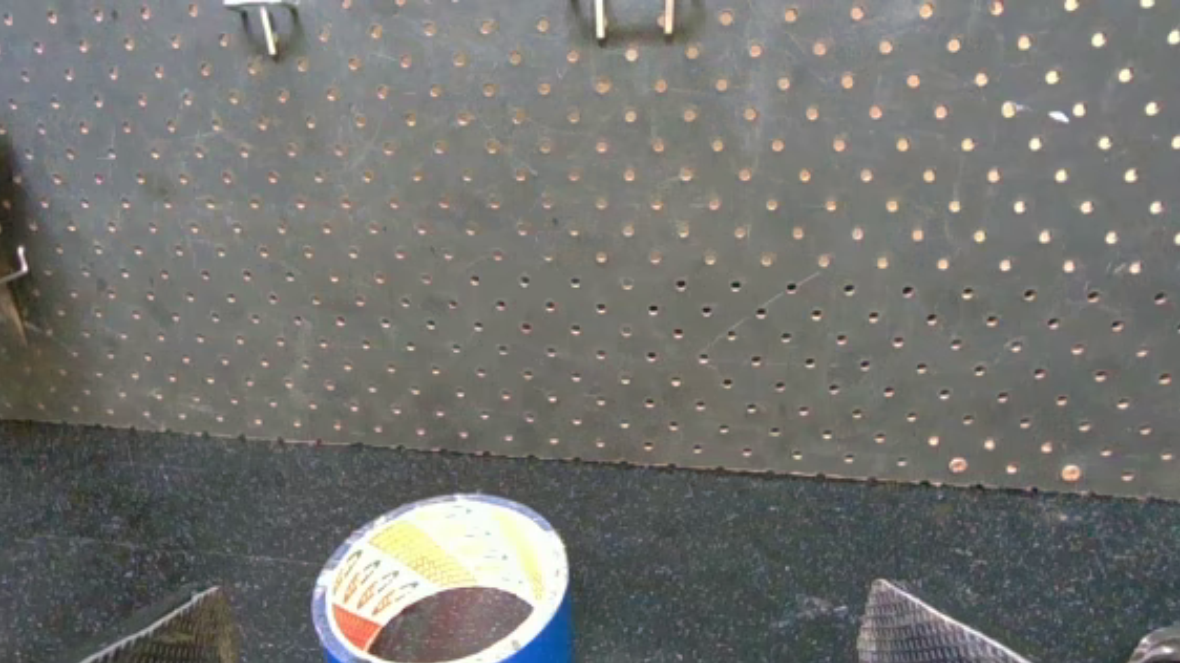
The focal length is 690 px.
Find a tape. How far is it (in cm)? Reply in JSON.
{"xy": [439, 596], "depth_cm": 30.3}
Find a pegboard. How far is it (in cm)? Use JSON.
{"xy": [798, 240], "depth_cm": 31.2}
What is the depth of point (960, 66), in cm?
27.2
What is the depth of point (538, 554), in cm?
26.9
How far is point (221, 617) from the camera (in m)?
0.096
